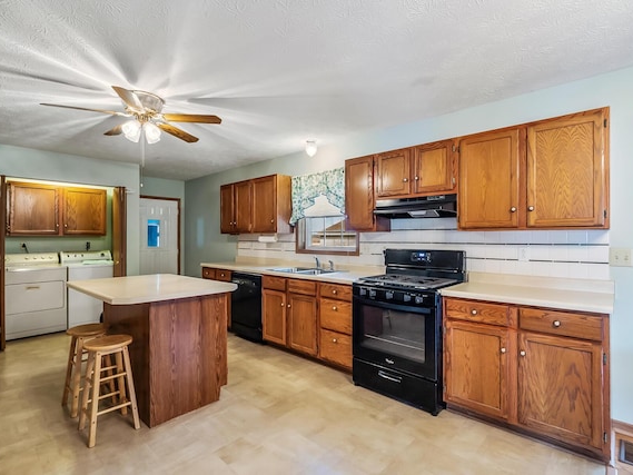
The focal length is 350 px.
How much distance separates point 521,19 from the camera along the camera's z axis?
5.74 feet

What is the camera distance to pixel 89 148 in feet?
13.3

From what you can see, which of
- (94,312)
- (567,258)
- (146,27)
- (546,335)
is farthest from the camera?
(94,312)

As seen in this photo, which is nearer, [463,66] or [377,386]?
[463,66]

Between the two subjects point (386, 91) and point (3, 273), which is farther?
point (3, 273)

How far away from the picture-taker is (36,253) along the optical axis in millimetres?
4536

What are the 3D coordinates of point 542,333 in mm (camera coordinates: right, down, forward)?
(1362, 578, 2123)

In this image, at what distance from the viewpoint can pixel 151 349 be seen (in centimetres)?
224

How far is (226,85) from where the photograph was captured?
242 centimetres

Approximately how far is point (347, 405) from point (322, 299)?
0.98m

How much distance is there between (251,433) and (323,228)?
8.24 feet

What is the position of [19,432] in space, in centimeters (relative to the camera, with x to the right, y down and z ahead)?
(-191, 125, 218)

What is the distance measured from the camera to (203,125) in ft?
10.6

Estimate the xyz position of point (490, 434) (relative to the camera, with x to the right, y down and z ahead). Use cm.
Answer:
(111, 127, 225)

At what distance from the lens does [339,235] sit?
408 centimetres

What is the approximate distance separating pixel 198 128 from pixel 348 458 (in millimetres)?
3010

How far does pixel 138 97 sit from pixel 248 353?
8.67 ft

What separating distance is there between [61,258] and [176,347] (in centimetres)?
337

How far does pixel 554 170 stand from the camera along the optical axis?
235 cm

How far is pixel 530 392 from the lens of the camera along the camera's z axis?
7.09 feet

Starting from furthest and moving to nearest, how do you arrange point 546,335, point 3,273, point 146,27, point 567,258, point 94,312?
point 94,312, point 3,273, point 567,258, point 546,335, point 146,27

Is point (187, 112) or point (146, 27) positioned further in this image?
point (187, 112)

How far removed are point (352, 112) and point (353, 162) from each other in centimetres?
58
